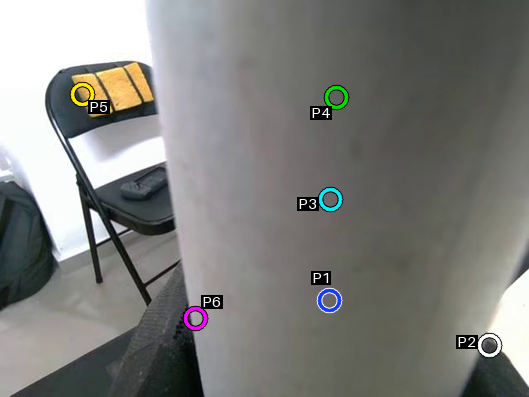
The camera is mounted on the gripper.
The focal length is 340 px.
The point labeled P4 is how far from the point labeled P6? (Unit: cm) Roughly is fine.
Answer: about 5 centimetres
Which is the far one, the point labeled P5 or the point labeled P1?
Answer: the point labeled P5
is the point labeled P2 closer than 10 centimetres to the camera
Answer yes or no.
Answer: yes
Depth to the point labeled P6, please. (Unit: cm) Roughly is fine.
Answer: about 6 centimetres
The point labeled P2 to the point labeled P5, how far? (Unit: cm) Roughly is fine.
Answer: about 103 centimetres
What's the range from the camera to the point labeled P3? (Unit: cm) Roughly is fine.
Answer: about 4 centimetres
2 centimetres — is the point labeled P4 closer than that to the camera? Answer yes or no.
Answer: no
